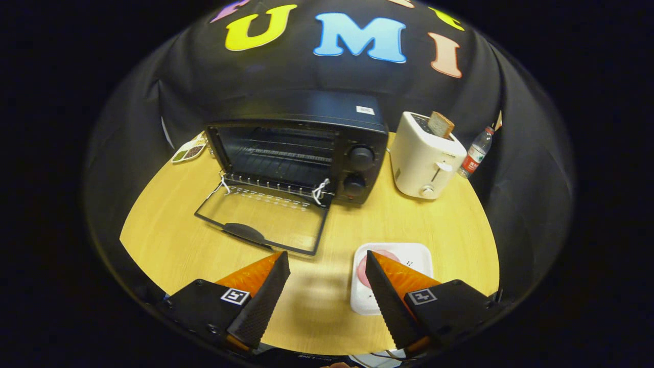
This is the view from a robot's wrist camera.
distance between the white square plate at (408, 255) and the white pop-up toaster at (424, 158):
22 cm
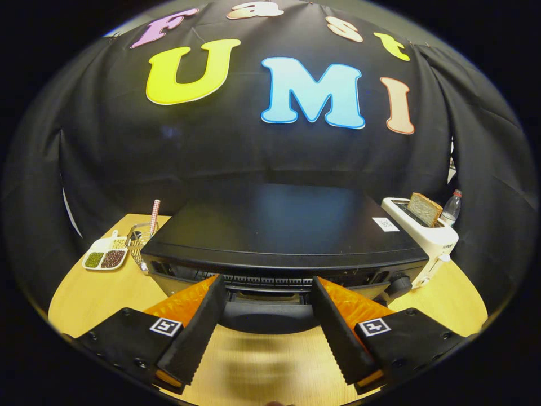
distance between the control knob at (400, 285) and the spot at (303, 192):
22 cm
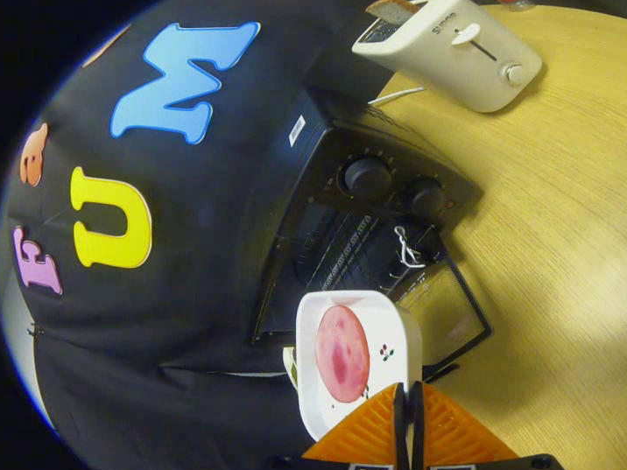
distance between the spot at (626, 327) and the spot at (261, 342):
44 cm
